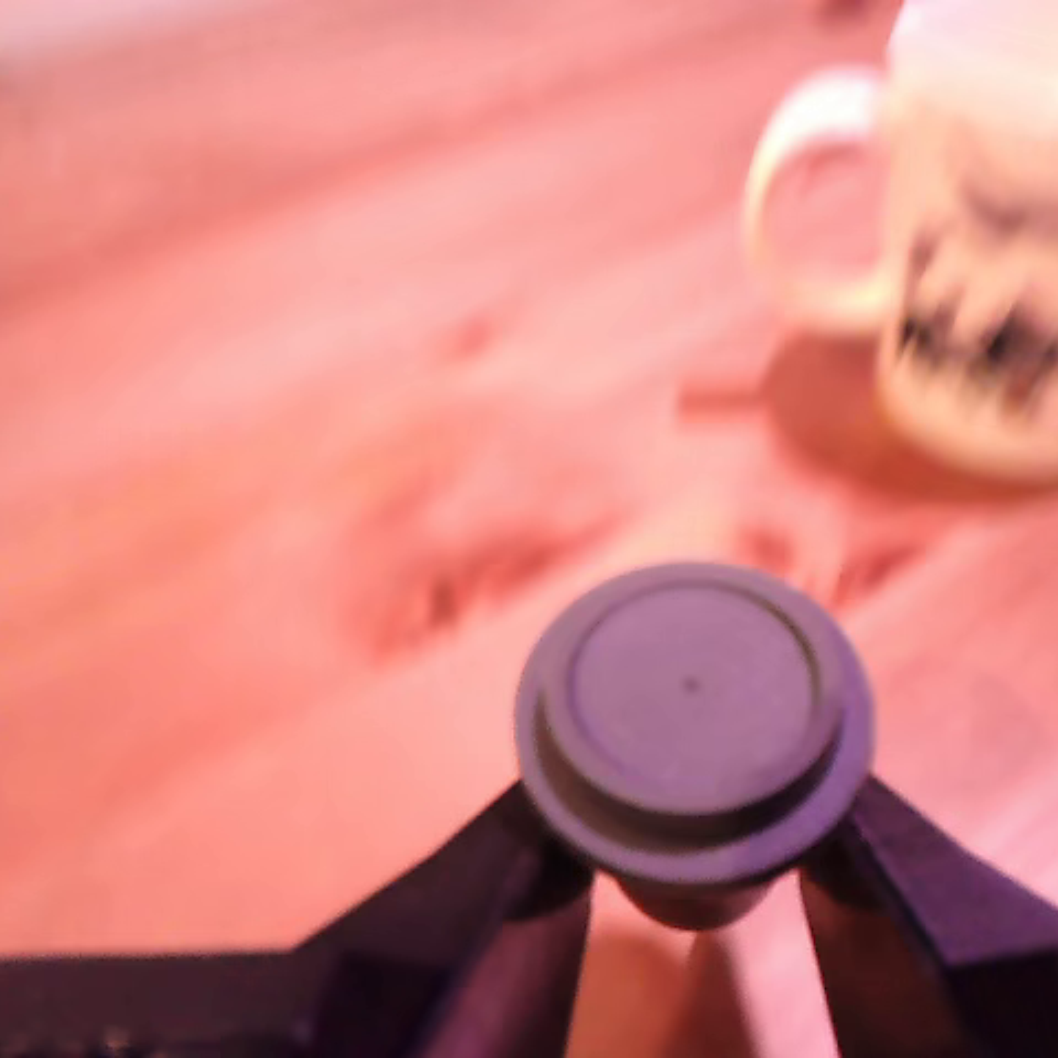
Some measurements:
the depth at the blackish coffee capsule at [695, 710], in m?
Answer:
It's about 0.091 metres away.
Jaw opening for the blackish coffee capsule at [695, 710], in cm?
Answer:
3.3 centimetres
